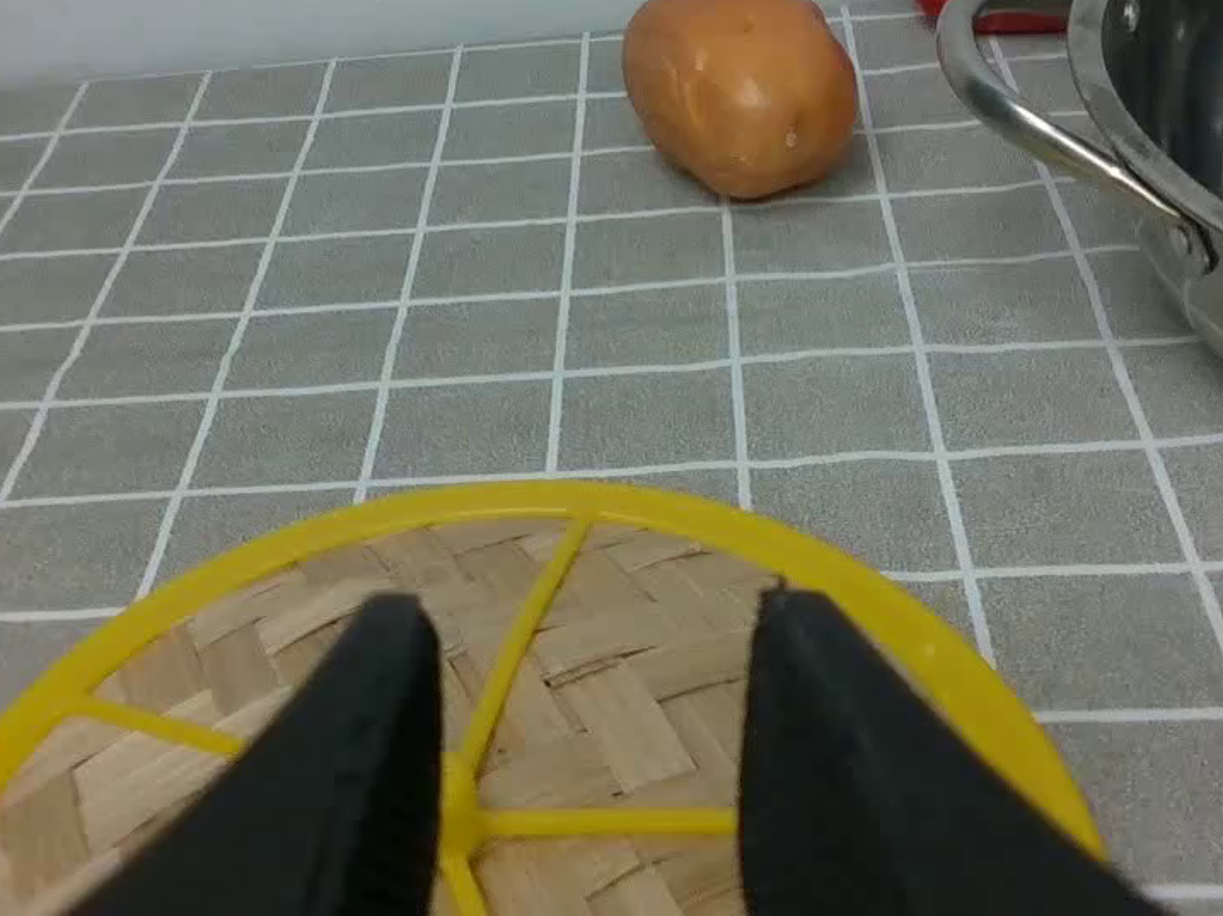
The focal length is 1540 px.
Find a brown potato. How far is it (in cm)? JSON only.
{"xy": [737, 69], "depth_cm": 42.8}
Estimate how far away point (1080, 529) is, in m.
0.329
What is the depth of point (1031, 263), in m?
0.410
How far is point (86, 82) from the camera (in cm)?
59.2
